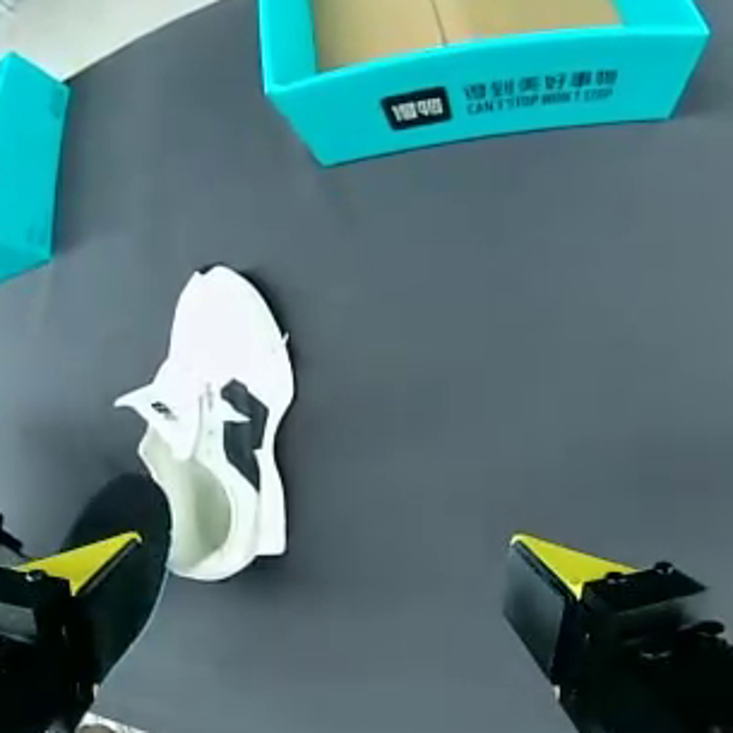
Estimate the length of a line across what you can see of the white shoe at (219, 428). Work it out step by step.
Physical size ≈ 24.8 cm
Edge pixels: (178, 304), (260, 553)
Size in pixels = √((260 - 178)² + (553 - 304)²) = 262 px
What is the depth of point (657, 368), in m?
0.377
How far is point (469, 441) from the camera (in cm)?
42.6
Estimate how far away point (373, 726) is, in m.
0.426
